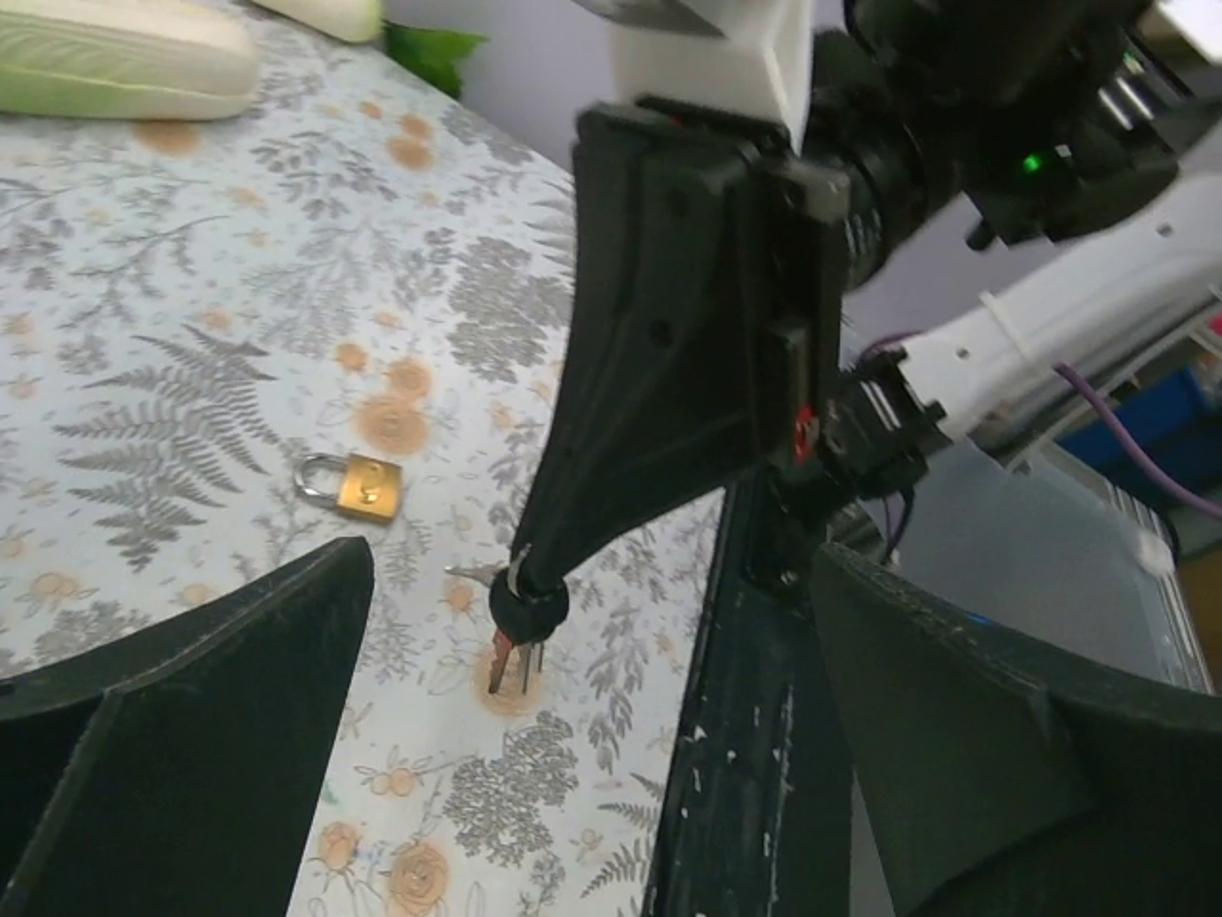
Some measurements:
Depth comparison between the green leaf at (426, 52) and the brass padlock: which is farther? green leaf
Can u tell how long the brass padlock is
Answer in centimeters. 6
